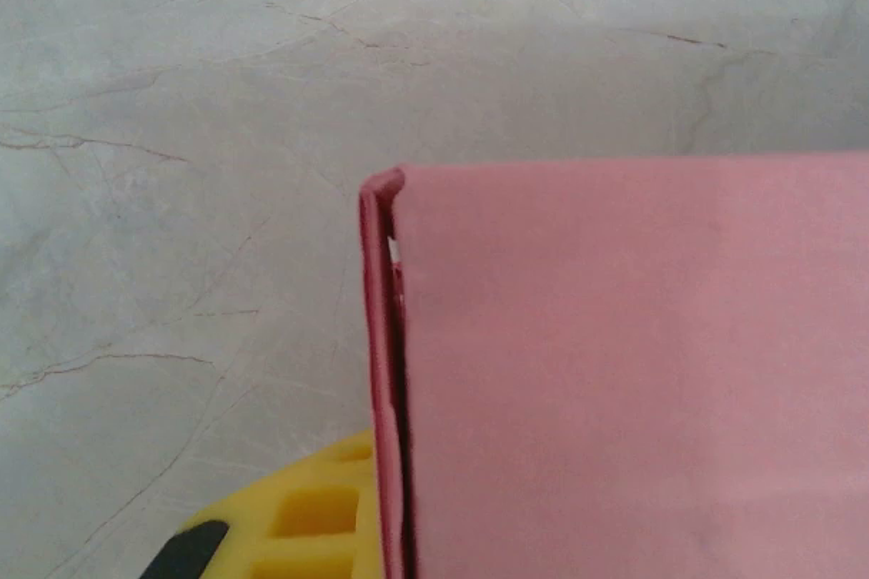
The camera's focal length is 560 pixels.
TCP vertical move in camera frame for the pink sheet @ (x=632, y=362) = up
left or right the pink sheet @ (x=632, y=362) = right
the pink sheet @ (x=632, y=362) distance from lens (metres) = 0.045
